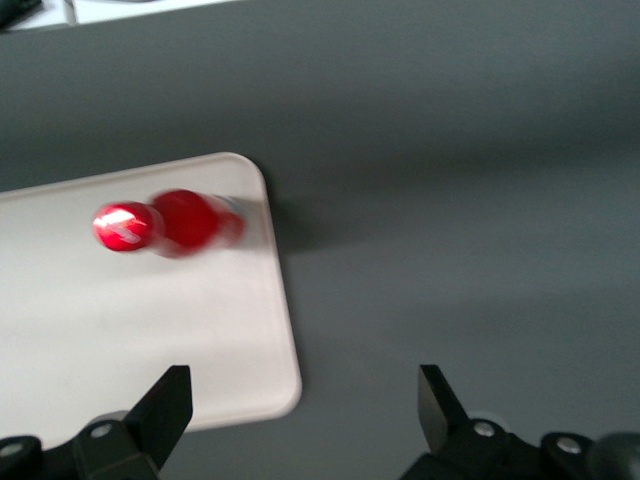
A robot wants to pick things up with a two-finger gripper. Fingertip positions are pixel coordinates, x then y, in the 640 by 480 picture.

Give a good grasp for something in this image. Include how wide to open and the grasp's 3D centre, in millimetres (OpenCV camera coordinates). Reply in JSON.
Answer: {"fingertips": [[156, 186], [162, 268]], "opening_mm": 50, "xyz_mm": [-100, -8, 232]}

